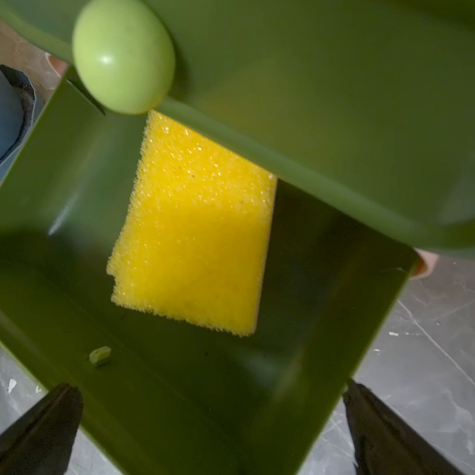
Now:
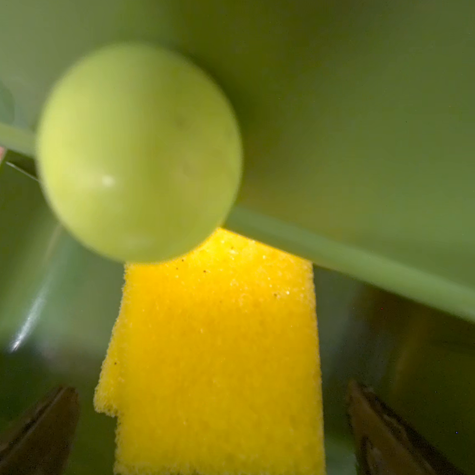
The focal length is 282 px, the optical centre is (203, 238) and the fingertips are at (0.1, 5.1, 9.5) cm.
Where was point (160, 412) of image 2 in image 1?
[147, 266]
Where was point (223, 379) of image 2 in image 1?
[192, 251]
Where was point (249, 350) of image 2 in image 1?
[214, 235]
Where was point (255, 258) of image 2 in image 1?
[231, 171]
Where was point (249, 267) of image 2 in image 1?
[226, 178]
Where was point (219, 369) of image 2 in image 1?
[190, 245]
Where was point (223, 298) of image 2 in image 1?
[203, 197]
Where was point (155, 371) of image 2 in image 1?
[150, 240]
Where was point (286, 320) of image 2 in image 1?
[245, 218]
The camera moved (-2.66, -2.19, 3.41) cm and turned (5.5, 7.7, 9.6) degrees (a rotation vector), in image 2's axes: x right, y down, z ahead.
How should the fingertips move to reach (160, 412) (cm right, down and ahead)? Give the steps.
Same point in image 1: (147, 266)
Lens distortion: small, but non-square pixels can throw off triangulation
Depth by eye: about 9.3 cm
Right of the camera: about -1.4 cm
Down from the camera: about 5.3 cm
From the fingertips = (right, down, depth) - fingertips = (-1.4, 5.3, 9.3) - (0.1, 5.1, 9.5) = (-1.5, 0.2, -0.2) cm
Between the fingers? yes
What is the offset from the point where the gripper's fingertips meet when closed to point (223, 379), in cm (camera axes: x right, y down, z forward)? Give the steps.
Same point in image 1: (192, 251)
Lens distortion: small, but non-square pixels can throw off triangulation
Depth by eye: about 9.3 cm
Right of the camera: about 0.6 cm
Down from the camera: about 4.3 cm
From the fingertips = (right, down, depth) - fingertips = (0.6, 4.3, 9.3) - (0.1, 5.1, 9.5) = (0.5, -0.8, -0.2) cm
Between the fingers? yes
